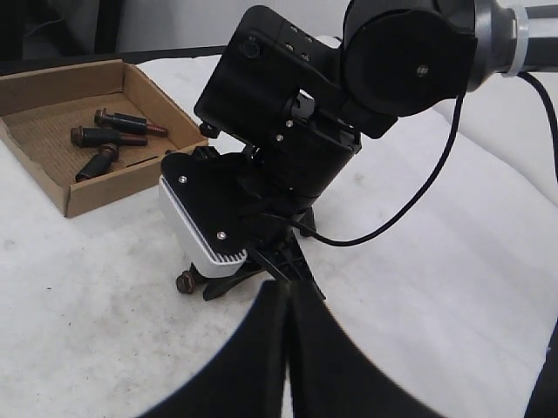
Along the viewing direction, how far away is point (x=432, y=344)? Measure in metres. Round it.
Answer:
0.42 m or so.
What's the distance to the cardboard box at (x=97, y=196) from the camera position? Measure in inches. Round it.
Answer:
It's 15 in away.
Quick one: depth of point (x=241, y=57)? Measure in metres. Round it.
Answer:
Its depth is about 0.23 m.
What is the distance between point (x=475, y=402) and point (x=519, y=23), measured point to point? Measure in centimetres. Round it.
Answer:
Looks like 33 cm.
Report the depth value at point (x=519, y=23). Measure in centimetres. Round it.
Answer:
I'd say 24 cm.
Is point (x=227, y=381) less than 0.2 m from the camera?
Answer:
Yes
